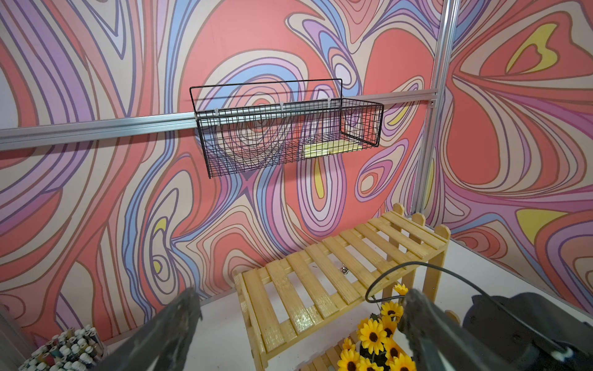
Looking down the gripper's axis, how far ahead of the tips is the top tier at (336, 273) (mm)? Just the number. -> 122
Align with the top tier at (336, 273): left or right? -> right
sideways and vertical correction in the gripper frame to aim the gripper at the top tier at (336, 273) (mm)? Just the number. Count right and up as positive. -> [49, -125]
